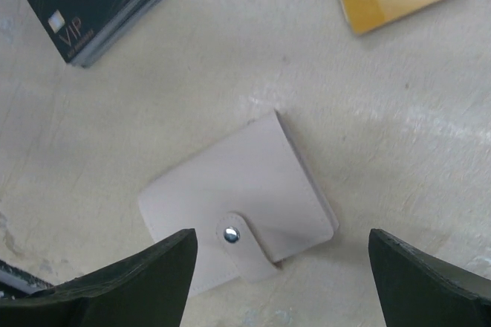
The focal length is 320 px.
Tell me whether the beige card holder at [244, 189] is left or right of the end effector.

left

Could you estimate how far the beige card holder is from the camera in inches? Digits only.

7.4

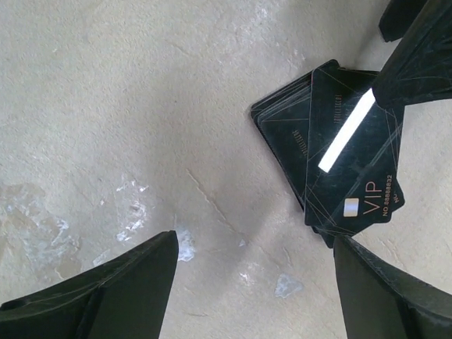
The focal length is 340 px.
Tell me whether the black VIP card at [351, 201] is left or right of the end effector.

right

Could you estimate how far the black VIP card at [351, 201] is from the camera in inches? Digits only.

7.6

